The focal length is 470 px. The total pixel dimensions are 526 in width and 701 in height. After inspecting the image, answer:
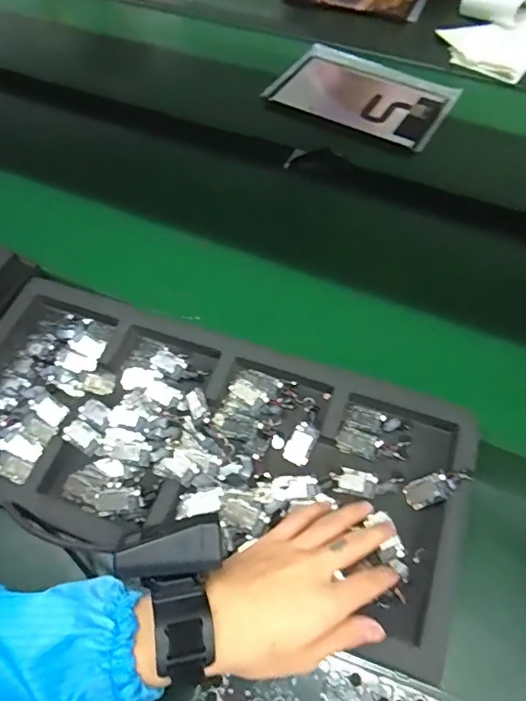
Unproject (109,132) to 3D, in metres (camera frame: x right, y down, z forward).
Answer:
(-0.260, -0.369, 0.799)

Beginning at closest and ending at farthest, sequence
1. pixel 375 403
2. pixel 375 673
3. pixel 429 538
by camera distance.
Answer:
pixel 375 673 < pixel 429 538 < pixel 375 403

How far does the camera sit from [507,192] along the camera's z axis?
0.645 metres

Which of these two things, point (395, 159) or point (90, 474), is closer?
point (90, 474)

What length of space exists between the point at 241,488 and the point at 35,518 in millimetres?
187

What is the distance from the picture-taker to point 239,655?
0.297 meters

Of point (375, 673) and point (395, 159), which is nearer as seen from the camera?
point (375, 673)

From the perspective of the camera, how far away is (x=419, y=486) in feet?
1.351

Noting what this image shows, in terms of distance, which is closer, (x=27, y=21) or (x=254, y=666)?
(x=254, y=666)

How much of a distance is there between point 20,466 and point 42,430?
40mm

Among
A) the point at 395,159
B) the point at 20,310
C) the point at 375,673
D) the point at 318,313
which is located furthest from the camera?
the point at 395,159

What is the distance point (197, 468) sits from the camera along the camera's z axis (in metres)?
0.432

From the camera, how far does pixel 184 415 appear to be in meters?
0.458

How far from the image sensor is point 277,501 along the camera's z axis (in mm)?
411

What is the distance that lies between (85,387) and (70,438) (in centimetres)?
5.3

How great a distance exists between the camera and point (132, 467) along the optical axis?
1.425 feet

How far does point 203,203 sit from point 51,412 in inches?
16.20

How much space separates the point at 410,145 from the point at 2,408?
641mm

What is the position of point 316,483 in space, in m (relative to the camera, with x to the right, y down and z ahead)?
(0.048, 0.119, 0.421)

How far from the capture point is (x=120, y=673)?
0.919 feet

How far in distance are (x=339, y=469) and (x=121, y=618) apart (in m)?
0.213

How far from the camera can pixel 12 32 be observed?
1060mm

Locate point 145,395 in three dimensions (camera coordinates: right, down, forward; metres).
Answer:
(-0.116, 0.045, 0.467)
